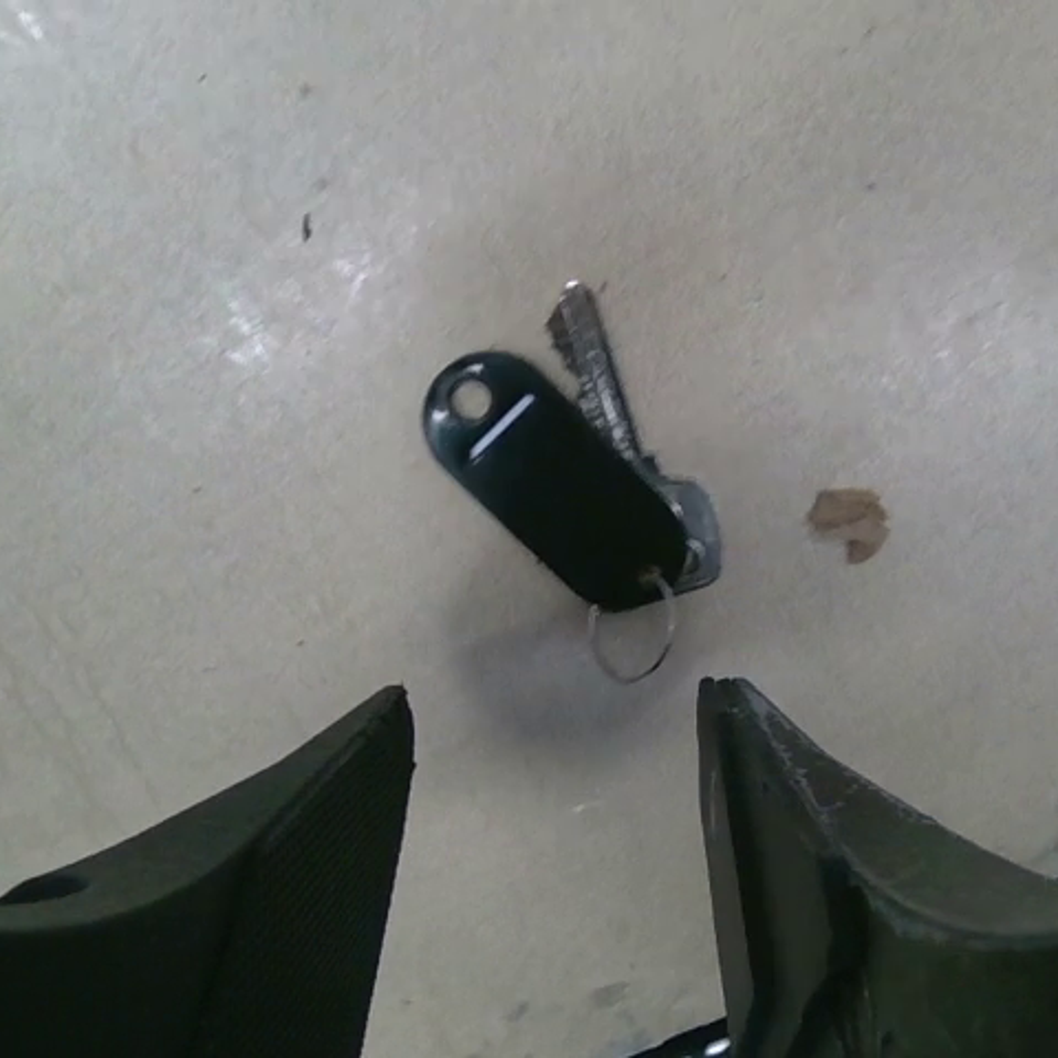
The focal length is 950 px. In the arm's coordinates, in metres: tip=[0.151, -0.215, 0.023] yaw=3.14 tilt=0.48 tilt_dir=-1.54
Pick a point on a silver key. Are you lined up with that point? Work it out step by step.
Silver key: pixel (574, 325)
Spot straight below the gripper: (572, 648)
Gap right in the picture ≈ 0.001 m
Gap up in the picture ≈ 0.055 m
Picture right, in the arm's axes = (cos(yaw), sin(yaw)) = (cos(3.14), sin(3.14)) = (-1.000, 0.002)
Picture up, in the arm's axes = (-sin(yaw), cos(yaw)) = (-0.002, -1.000)
Move = gap right * picture right + gap up * picture up = 0.001 * (-1.000, 0.002) + 0.055 * (-0.002, -1.000) = (-0.001, -0.055) m
Goal = tip + move = (0.151, -0.215) + (-0.001, -0.055) = (0.150, -0.270) m
Length of the move = sqrt((-0.001)^2 + (-0.055)^2) = 0.055 m
Lined up (within 0.02 m)? 0.055 >= 0.02, so no
